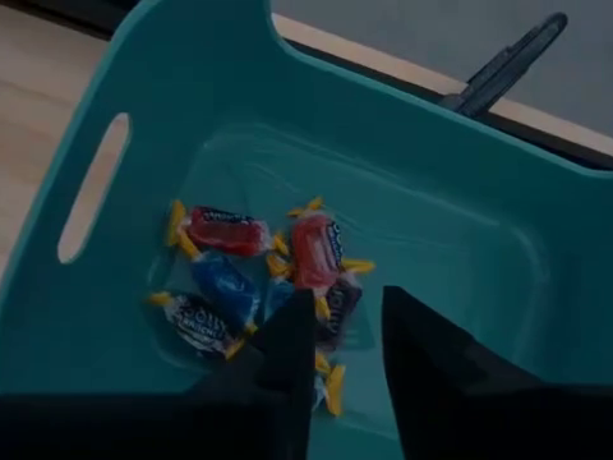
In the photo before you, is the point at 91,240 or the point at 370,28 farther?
the point at 370,28

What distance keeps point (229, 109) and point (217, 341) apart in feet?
0.31

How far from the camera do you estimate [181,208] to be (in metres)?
0.17

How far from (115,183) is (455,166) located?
0.13 metres

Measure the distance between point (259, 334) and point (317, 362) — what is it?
0.10m

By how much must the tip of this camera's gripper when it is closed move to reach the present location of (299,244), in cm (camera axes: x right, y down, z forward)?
(-1.2, -1.3, 6.6)

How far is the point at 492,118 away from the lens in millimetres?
193

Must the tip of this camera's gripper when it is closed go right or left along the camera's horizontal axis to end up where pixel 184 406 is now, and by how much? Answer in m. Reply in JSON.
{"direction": "left", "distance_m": 0.019}

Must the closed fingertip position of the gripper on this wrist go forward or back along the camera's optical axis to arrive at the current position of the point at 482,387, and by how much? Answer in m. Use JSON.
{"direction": "back", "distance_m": 0.052}

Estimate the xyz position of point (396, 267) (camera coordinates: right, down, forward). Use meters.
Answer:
(0.041, 0.017, 0.191)

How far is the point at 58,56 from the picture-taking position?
0.605ft

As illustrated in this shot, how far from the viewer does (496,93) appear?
0.17 metres

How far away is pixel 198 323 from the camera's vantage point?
0.537 feet

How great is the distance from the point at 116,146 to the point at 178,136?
0.151 feet

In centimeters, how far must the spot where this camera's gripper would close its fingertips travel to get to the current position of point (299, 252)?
6.8

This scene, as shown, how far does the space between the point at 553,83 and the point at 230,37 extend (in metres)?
1.27

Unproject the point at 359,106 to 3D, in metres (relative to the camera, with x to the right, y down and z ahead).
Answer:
(0.020, -0.047, 0.158)

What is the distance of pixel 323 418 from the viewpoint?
0.18m

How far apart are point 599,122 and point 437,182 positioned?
1.25 metres

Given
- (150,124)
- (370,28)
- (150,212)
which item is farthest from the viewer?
(370,28)

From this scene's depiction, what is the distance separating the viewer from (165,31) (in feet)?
0.39

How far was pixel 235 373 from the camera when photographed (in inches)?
2.47

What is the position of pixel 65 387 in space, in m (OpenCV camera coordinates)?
(-0.070, 0.046, 0.118)

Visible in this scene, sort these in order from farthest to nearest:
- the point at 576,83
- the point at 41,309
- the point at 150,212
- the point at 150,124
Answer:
the point at 576,83, the point at 150,212, the point at 150,124, the point at 41,309

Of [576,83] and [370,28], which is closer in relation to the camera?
[370,28]

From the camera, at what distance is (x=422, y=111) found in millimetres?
151

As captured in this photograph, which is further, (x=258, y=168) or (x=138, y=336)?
(x=258, y=168)
